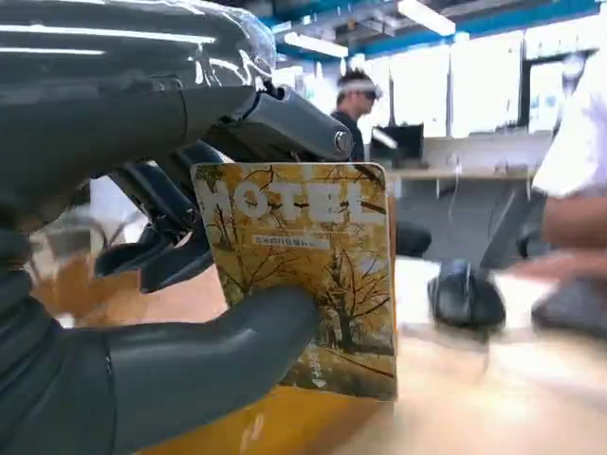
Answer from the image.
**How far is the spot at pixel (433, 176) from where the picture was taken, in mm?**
2334 mm.

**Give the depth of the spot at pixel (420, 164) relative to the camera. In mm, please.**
2478 mm.

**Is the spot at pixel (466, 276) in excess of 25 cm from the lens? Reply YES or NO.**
YES.

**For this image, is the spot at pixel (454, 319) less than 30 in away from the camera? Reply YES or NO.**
YES.

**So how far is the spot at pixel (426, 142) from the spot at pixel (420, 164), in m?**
0.154 m.

